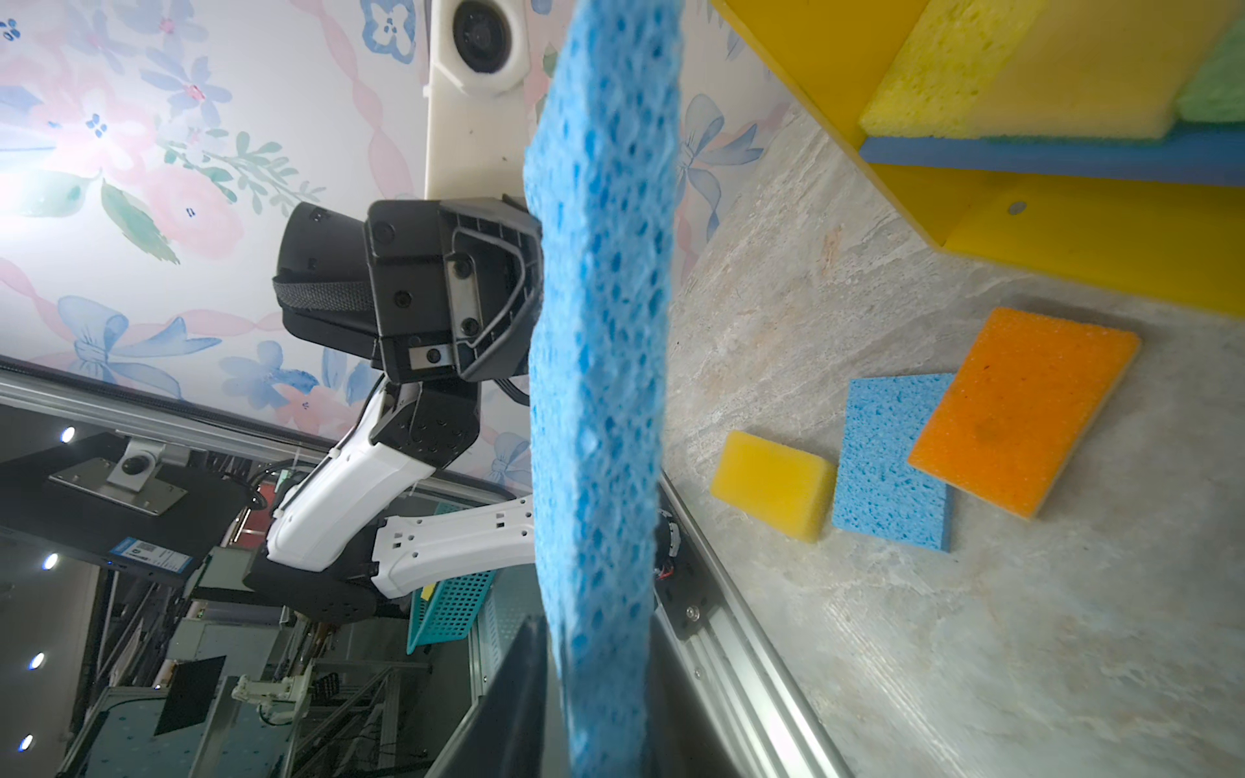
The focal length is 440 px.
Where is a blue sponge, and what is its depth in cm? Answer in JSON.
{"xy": [888, 500], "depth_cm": 33.0}
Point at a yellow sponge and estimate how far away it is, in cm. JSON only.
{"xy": [775, 482], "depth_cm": 40.2}
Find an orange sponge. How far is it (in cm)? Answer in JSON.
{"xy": [1039, 374], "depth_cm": 27.3}
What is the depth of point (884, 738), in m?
0.301
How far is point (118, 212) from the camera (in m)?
0.472
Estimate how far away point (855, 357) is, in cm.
40.2
